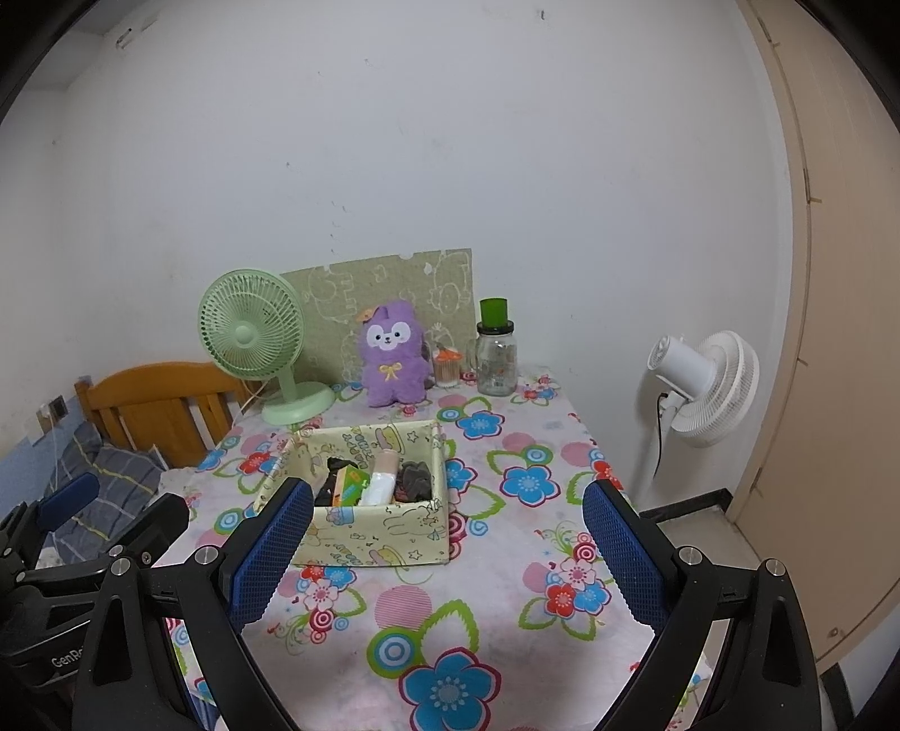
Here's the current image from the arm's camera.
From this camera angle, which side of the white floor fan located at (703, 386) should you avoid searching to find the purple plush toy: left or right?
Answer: right
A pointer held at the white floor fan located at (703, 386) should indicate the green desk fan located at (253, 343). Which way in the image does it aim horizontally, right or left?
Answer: left
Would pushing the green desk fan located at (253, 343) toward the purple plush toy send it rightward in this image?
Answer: yes
